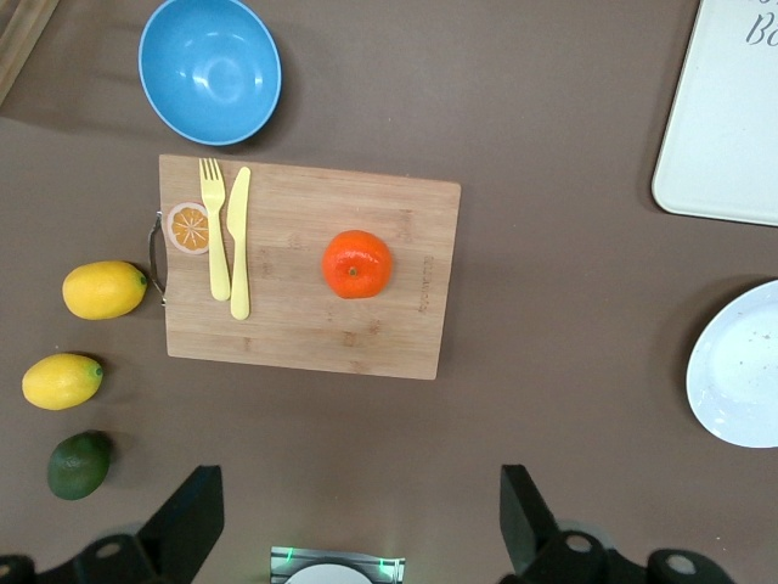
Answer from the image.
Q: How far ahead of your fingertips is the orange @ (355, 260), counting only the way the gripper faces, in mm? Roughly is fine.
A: ~327 mm
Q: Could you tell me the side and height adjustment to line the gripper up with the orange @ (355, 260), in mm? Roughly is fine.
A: left by 29 mm, up by 71 mm
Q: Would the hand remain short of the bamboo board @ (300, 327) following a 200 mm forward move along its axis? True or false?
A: true
